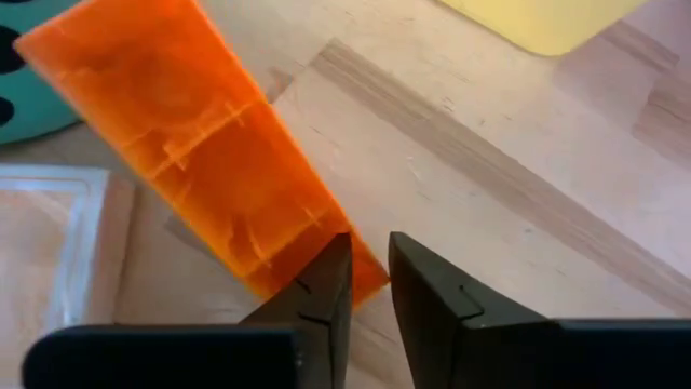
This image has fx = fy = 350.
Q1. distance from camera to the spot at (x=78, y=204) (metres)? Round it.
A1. 0.10 metres

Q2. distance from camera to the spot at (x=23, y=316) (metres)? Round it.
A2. 0.10 metres

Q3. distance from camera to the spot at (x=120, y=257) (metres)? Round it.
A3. 0.11 metres

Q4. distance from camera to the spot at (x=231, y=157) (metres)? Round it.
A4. 0.09 metres

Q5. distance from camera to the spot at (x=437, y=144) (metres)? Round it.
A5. 0.14 metres

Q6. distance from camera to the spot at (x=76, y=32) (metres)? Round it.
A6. 0.08 metres

